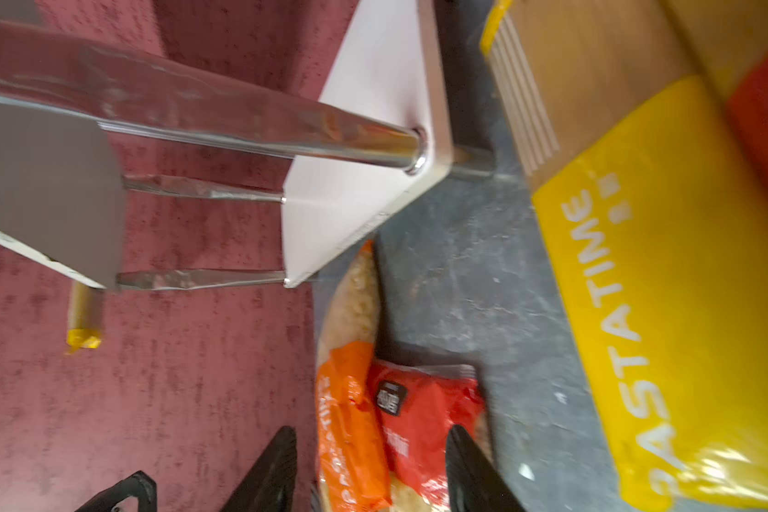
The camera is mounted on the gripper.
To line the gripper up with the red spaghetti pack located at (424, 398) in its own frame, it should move 5.0 cm right and 11.6 cm down.
